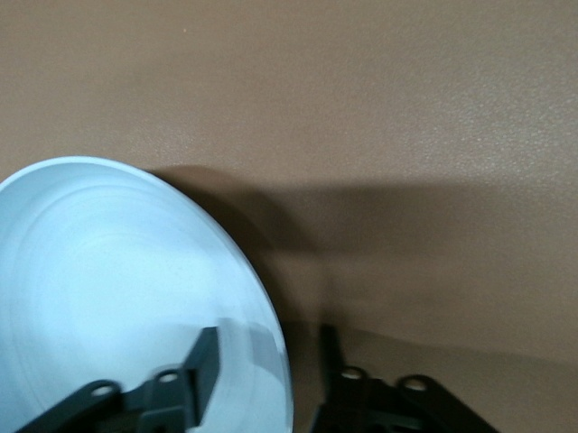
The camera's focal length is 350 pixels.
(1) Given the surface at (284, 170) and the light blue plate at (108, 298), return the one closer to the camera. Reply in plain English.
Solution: Closer: the surface at (284, 170)
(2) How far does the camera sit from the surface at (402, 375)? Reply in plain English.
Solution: I'd say 14.5 centimetres.
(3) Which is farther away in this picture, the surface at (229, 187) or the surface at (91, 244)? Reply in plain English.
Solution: Farther: the surface at (91, 244)
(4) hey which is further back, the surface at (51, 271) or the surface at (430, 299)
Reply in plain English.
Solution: The surface at (51, 271) is deeper.
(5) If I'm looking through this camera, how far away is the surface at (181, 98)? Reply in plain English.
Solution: It's roughly 16.9 centimetres from the lens.
